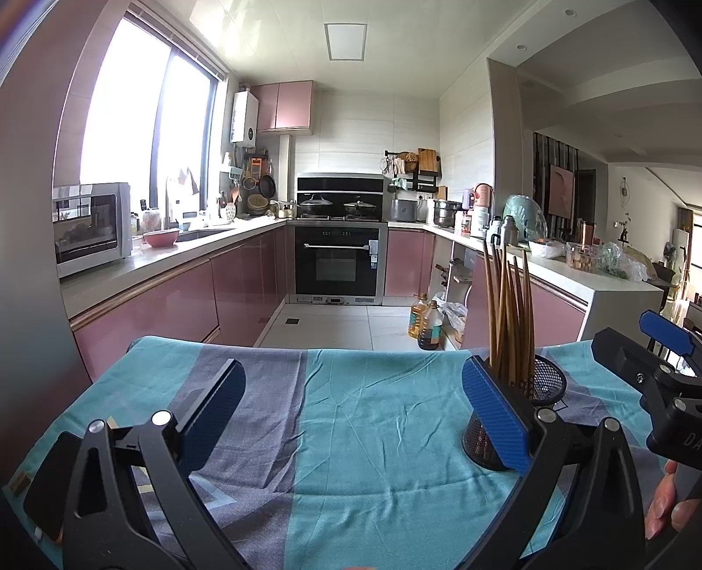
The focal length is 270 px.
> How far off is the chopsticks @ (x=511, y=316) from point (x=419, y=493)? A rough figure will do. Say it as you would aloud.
twenty centimetres
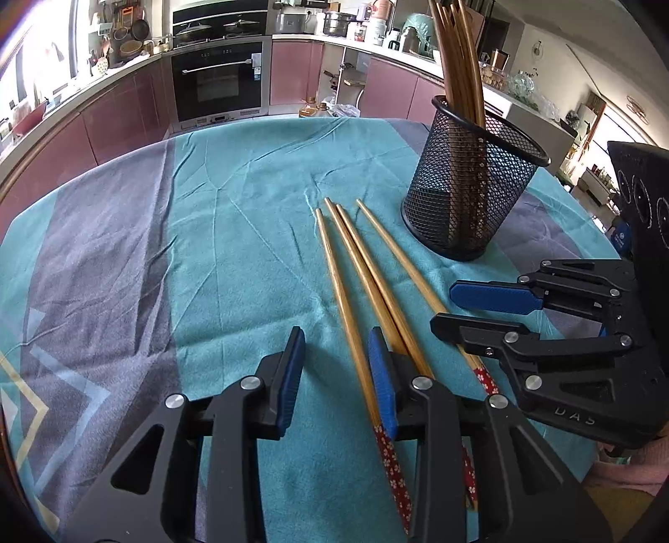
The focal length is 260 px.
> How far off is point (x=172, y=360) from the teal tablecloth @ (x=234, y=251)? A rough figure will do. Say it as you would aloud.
eight centimetres
